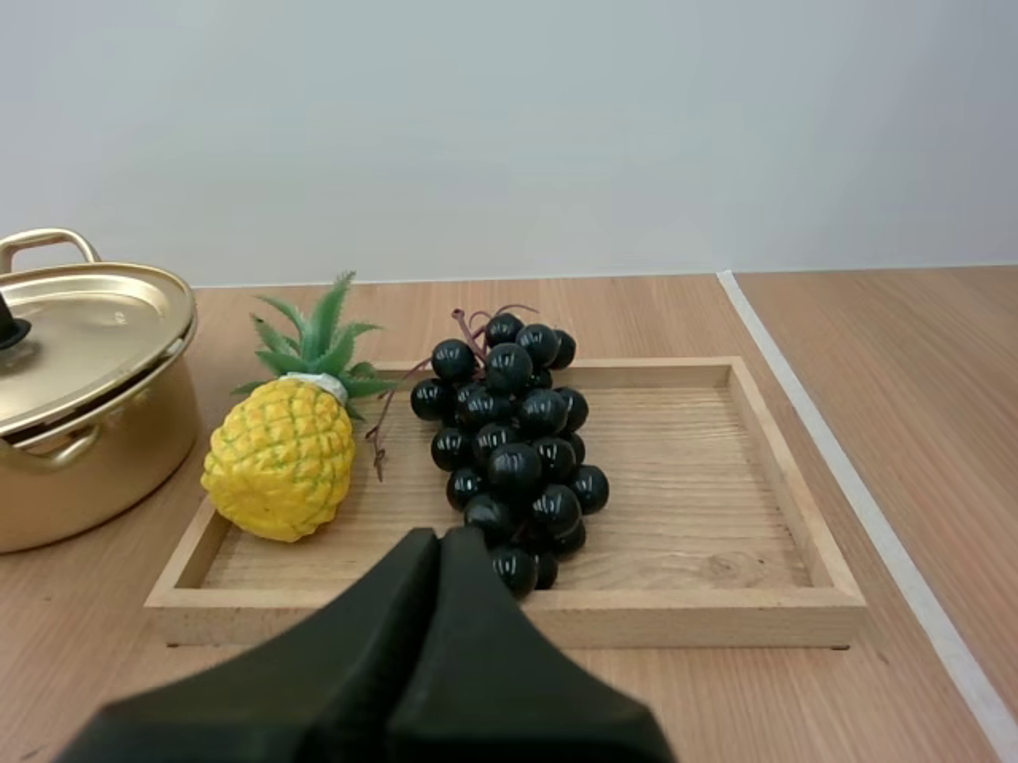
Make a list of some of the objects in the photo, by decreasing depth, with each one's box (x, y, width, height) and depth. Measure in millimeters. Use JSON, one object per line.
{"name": "wooden tray", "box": [146, 358, 719, 289], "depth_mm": 265}
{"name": "gold metal pot", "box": [0, 229, 199, 324], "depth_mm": 250}
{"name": "black grape bunch", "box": [410, 305, 199, 293], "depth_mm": 236}
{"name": "yellow toy pineapple", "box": [202, 272, 191, 270], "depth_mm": 234}

